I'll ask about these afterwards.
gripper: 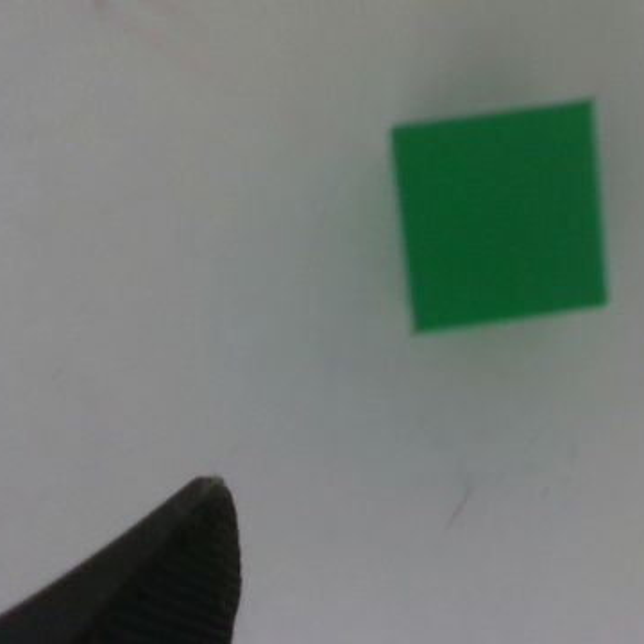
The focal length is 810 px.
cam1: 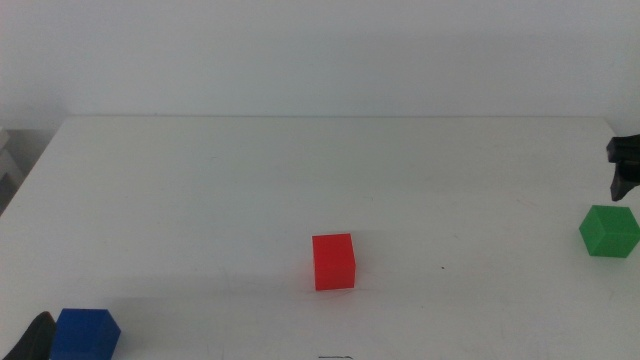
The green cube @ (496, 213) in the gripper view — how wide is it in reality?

approximately 2.1 inches

